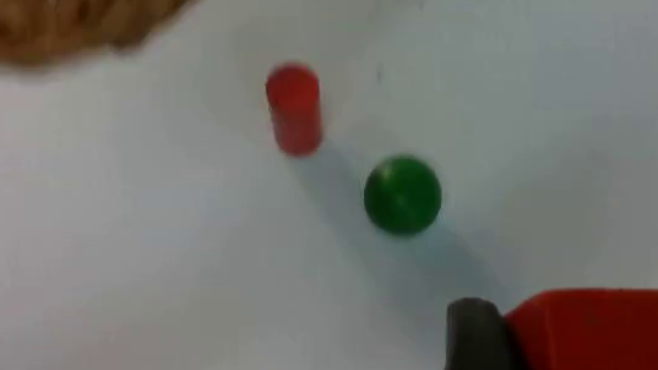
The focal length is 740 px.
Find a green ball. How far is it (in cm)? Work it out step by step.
Location: (402, 188)
Edge pixels: (403, 156), (403, 235)
Size in the image = 235 - 156 = 79 px
Real size ≈ 4.4 cm
Distance = focal length × real size / size in the image = 740 × 4.4 / 79 = 41.2 cm
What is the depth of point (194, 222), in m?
0.431
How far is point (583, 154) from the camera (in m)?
0.457
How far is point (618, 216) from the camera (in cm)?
44.2
